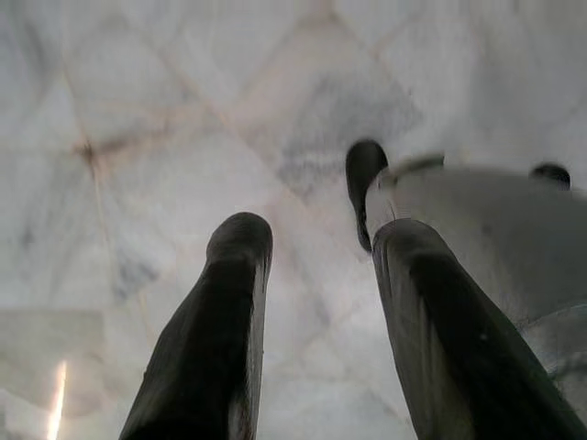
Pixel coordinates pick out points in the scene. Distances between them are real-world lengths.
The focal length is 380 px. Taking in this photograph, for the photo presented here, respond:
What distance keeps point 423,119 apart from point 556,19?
235 millimetres

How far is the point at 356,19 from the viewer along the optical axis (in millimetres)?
565

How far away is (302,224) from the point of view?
64.1 centimetres

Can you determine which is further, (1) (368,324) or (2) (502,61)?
(1) (368,324)

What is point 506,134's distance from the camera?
0.589 meters

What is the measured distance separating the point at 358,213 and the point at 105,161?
0.449 metres

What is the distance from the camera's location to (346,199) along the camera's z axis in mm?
625

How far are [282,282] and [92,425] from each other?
55.2cm

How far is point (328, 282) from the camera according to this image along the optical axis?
0.661 m

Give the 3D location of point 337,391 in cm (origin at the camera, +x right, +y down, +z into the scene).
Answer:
(7.4, 32.5, 70.8)

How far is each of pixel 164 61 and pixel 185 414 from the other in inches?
25.33

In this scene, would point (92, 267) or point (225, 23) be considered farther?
point (92, 267)

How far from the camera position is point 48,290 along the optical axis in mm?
721

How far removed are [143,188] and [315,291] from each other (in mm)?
357

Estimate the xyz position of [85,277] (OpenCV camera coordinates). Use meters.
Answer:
(-0.408, 0.107, 0.706)

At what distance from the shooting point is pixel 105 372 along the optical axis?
0.756 meters

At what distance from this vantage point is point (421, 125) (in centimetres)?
59.0

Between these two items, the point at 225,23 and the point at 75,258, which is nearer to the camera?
the point at 225,23

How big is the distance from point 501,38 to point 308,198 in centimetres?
38.2

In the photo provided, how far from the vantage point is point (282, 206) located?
63.9cm

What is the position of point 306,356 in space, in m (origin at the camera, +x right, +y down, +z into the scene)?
(0.014, 0.253, 0.697)
